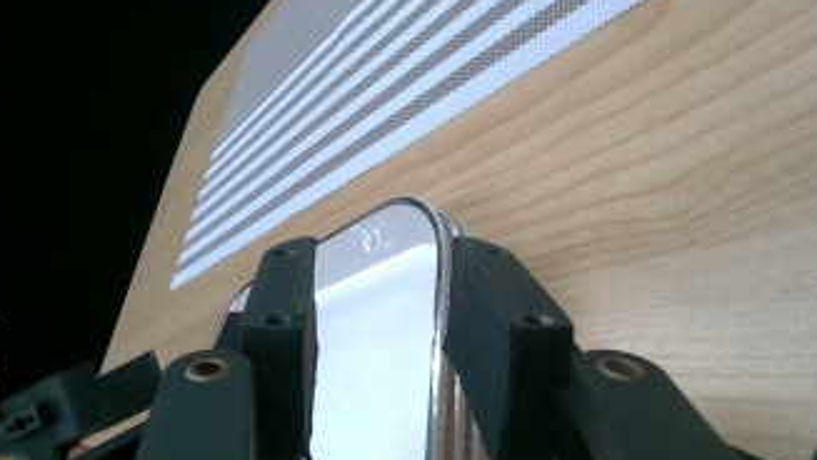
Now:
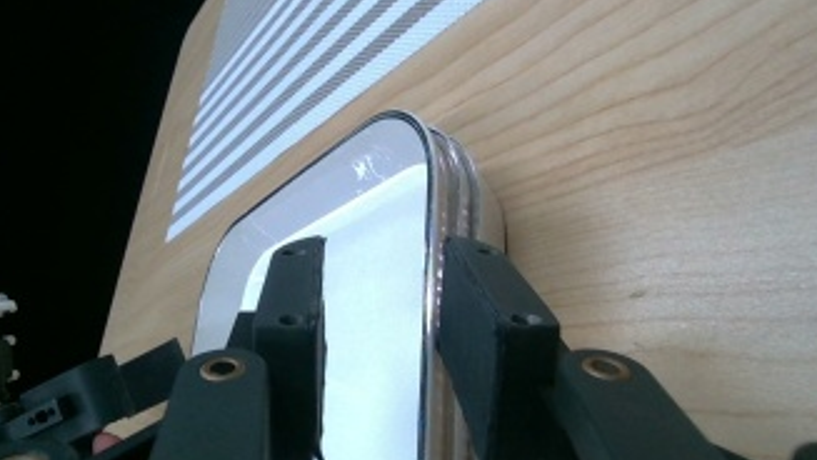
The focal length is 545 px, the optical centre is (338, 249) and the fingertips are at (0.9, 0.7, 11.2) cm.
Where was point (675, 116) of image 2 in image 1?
[654, 217]
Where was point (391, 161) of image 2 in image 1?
[399, 239]
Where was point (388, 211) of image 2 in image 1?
[396, 282]
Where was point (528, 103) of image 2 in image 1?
[525, 193]
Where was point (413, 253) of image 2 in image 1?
[419, 323]
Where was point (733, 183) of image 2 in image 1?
[701, 279]
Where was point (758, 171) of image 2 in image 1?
[722, 270]
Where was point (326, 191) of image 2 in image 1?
[338, 257]
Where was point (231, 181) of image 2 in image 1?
[240, 236]
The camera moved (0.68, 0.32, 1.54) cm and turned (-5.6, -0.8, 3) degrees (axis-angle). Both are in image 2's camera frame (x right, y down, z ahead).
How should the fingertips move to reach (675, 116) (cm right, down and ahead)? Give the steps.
Match in image 1: (654, 217)
Lens distortion: small
Without the rotation = (654, 217) rotated by (5.6, 0.8, -3) degrees = (665, 145)
Disparity in y = 145 − 116 = 29 px
Pixels from centre = 145 − 249 = -104 px
Depth = (focal length × move down − pixels from centre × move ahead) / disparity = (545 × 0.32 − (-104) × 1.54) / 29 = (174.4 − (-160.16)) / 29 = 334.56 / 29 = 11.5 cm
Right of the camera = (x − centre x) × depth / focal length = (675 − 338) × 11.5 / 545 = 7.1 cm
Down from the camera = (y − centre y) × depth / focal length = (116 − 249) × 11.5 / 545 = -2.8 cm
Offset = (right, down, depth) − fingertips = (7.1, -2.8, 11.5) − (0.9, 0.7, 11.2) = (6.2, -3.5, 0.3) cm
Between the fingers? no
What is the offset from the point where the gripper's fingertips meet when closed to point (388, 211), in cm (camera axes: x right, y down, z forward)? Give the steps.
Match in image 1: (396, 282)
Lens distortion: small
Without the rotation = (396, 282) rotated by (5.6, 0.8, -3) degrees = (404, 225)
Disparity in x = 404 − 388 = 16 px
Pixels from centre = 404 − 338 = 66 px
Depth = (focal length × move right − pixels from centre × move ahead) / disparity = (545 × 0.68 − 66 × 1.54) / 16 = (370.6 − 101.64) / 16 = 268.96 / 16 = 16.8 cm
Right of the camera = (x − centre x) × depth / focal length = (388 − 338) × 16.8 / 545 = 1.5 cm
Down from the camera = (y − centre y) × depth / focal length = (211 − 249) × 16.8 / 545 = -1.2 cm
Offset = (right, down, depth) − fingertips = (1.5, -1.2, 16.8) − (0.9, 0.7, 11.2) = (0.6, -1.9, 5.6) cm
Between the fingers? no
